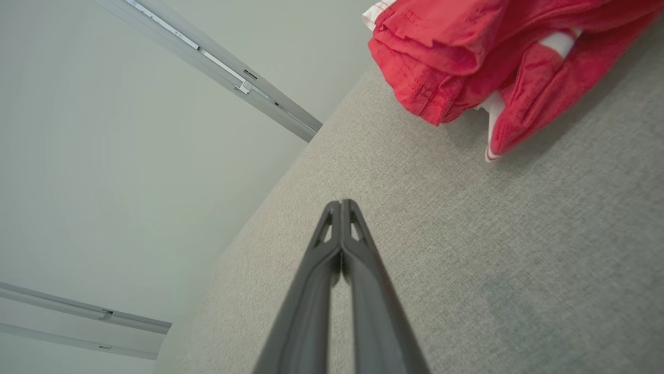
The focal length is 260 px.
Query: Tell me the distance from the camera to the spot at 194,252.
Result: 900 mm
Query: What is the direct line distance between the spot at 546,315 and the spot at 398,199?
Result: 114 mm
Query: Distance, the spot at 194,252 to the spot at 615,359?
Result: 1003 mm
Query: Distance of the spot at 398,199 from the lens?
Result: 210 mm
